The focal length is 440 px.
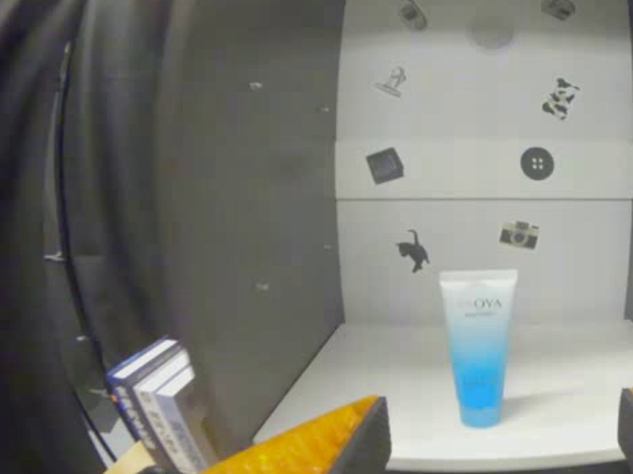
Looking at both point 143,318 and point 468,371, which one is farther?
point 143,318

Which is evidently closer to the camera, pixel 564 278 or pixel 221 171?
pixel 221 171

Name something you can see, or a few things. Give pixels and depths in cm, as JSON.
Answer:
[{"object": "open cabinet", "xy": [254, 171], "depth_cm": 33.0}, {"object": "white panel", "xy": [484, 168], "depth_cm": 45.8}, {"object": "white bottom shelf", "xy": [565, 415], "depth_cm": 25.9}]

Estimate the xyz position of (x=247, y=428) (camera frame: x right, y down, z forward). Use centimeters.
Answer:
(-6.2, 14.9, 28.9)

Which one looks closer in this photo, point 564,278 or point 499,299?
point 499,299

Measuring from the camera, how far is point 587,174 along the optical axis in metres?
0.420

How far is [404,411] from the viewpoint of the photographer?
30.9 cm

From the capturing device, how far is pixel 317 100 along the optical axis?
44.5 cm

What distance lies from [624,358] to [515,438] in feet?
0.573

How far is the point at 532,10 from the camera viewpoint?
16.47 inches

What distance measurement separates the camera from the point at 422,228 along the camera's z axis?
0.487 metres

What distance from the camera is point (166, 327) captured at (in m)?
0.778

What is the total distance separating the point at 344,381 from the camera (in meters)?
0.373

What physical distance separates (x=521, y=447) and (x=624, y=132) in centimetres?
40.8

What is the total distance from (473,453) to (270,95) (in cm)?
32.9

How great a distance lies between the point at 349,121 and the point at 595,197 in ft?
0.991

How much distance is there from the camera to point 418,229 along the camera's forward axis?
0.489 metres

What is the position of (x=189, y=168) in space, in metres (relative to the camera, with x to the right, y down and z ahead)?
(-0.078, -0.043, 0.254)
